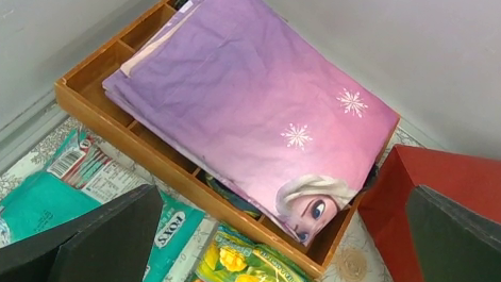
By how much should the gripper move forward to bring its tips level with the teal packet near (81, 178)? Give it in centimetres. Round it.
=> Something like 16 cm.
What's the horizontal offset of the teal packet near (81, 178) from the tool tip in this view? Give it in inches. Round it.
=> Close to 8 in left.
